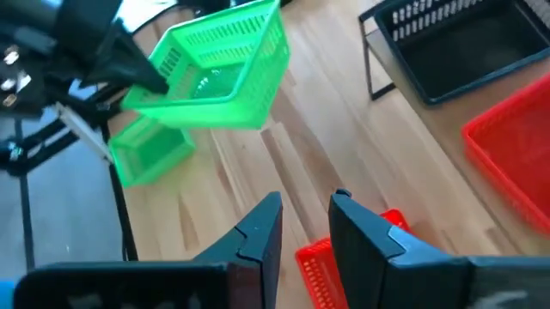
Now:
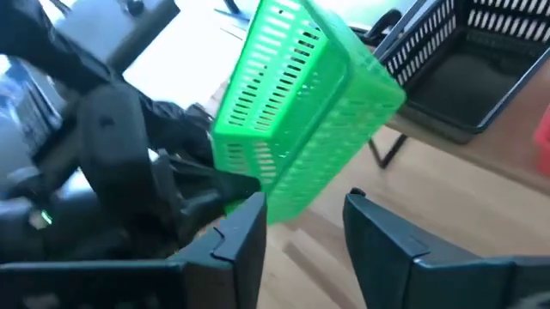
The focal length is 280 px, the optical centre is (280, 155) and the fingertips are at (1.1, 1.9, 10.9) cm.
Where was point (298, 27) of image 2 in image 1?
out of view
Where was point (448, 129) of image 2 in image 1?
[417, 92]
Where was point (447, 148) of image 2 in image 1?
[415, 107]
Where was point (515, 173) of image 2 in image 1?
[446, 148]
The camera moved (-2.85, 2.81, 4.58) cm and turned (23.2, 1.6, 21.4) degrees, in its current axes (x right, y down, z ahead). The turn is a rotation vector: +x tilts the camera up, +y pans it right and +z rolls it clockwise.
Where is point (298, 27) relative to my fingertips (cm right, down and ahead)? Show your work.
In image 1: out of view, so can't triangulate
Depth ≈ 23.2 cm
Right of the camera = (x - centre x) * depth / focal length = (298 - 280) * 23.2 / 280 = 1.5 cm
Down from the camera = (y - centre y) * depth / focal length = (27 - 155) * 23.2 / 280 = -10.6 cm
From the fingertips = (right, down, depth) - fingertips = (1.5, -10.6, 23.2) - (1.1, 1.9, 10.9) = (0.4, -12.5, 12.3) cm
Would closing now pinch that exact spot? no
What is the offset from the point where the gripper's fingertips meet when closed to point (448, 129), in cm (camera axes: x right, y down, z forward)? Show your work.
In image 1: (417, 92)
Lens distortion: small
Without the rotation = (417, 92) rotated by (-23.2, -1.6, -21.4) degrees = (392, 162)
Shift in x = 392 - 448 = -56 px
Pixels from centre = 392 - 280 = 112 px
Depth = (focal length * move right - pixels from centre * move ahead) / shift = (280 * (-2.85) - 112 * 4.58) / (-56) = (-798 - 512.96) / (-56) = -1310.96 / (-56) = 23.4 cm
Right of the camera ≈ 14.2 cm
Down from the camera ≈ -2.2 cm
From the fingertips = (right, down, depth) - fingertips = (14.2, -2.2, 23.4) - (1.1, 1.9, 10.9) = (13.1, -4.1, 12.5) cm
Would closing now pinch that exact spot? no
